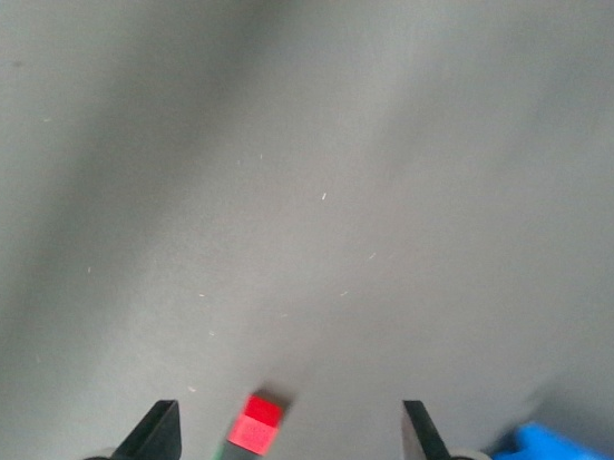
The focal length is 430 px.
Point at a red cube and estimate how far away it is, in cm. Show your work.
Pixel: (255, 429)
Opposite edges: (238, 416), (276, 434)
Span in the image = sqrt((276 - 238)^2 + (434 - 416)^2) = 42 px
Real span: about 3.9 cm
Distance = focal length * real span / span in the image = 430 * 3.9 / 42 = 39.9 cm
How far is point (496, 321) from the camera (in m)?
0.41
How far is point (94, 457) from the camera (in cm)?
11.5
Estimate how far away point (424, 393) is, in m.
0.43
